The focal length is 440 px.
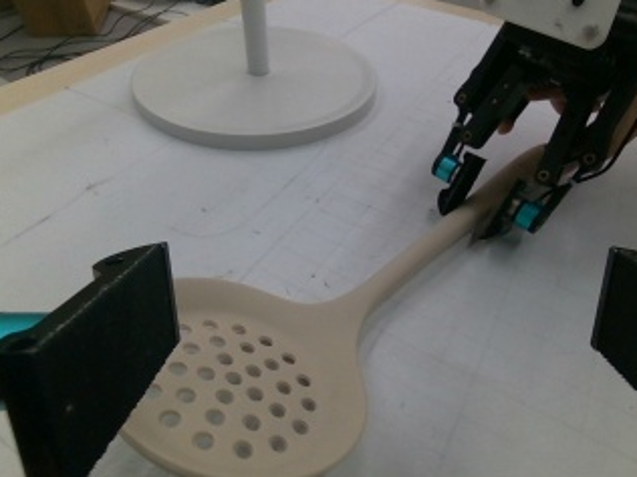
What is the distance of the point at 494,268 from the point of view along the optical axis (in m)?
0.244

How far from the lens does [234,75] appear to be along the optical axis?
379 millimetres

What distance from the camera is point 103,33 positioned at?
1962 mm

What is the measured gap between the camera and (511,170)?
28.6 centimetres

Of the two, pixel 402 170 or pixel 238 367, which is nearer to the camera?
pixel 238 367

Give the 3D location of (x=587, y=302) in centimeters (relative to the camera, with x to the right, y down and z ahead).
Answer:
(14.6, 3.5, 22.8)

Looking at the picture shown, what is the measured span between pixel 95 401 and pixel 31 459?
1.0 cm

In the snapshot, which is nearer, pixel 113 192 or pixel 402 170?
pixel 113 192

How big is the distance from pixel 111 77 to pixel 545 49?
0.350 metres

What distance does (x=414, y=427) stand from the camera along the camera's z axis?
18.1cm

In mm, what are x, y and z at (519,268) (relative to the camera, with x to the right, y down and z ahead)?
(115, 17, 244)

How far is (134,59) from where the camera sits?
426 millimetres

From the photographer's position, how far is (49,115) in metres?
0.346

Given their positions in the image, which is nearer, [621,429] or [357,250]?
[621,429]

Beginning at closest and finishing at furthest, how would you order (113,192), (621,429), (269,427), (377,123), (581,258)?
(269,427)
(621,429)
(581,258)
(113,192)
(377,123)

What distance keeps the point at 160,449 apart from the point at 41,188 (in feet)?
0.733

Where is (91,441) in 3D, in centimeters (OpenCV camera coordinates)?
(-3.4, 3.0, 6.6)

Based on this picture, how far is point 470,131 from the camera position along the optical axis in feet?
0.808

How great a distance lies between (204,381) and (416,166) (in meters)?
0.212

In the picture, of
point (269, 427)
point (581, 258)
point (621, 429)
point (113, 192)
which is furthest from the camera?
point (113, 192)

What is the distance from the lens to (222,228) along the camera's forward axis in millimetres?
263

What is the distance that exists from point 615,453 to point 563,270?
0.333 ft

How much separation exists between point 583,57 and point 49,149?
0.336m
